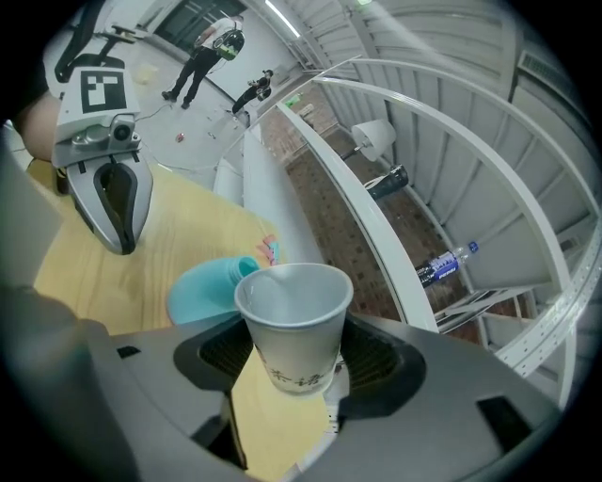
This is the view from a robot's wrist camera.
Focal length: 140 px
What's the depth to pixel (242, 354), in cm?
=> ~8.9 cm
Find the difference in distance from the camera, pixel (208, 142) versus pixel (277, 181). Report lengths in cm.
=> ~40.9 cm
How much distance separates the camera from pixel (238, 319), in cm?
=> ~9.1 cm
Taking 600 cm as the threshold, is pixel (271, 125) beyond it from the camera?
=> no
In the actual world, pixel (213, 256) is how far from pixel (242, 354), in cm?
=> ~19.4 cm
